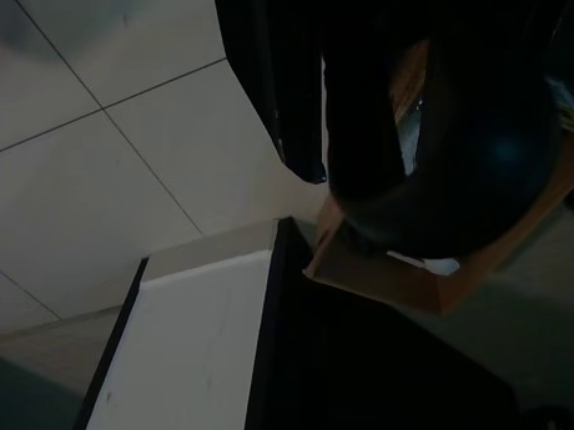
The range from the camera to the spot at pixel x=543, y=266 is 88 cm.
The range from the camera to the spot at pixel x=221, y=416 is 66 cm.
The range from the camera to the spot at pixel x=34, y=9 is 69 cm.
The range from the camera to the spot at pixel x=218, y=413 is 66 cm.
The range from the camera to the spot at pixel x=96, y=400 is 79 cm.
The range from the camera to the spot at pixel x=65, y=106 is 79 cm.
